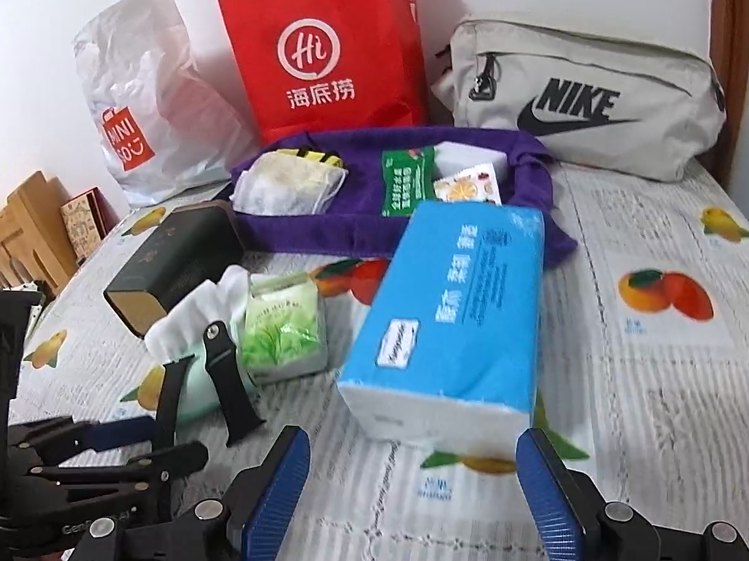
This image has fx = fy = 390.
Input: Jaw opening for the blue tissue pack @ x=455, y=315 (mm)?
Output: Somewhere near 85 mm.
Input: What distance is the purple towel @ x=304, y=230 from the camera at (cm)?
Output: The purple towel @ x=304, y=230 sits about 31.5 cm away.
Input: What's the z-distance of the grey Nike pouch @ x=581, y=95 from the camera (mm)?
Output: Somewhere near 337 mm.
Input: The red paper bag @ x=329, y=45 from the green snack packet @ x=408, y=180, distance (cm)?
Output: Somewhere around 22.1 cm.
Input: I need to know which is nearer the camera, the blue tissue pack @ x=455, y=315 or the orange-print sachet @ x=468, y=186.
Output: That's the blue tissue pack.
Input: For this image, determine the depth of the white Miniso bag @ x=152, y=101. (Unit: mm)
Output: Around 345 mm.
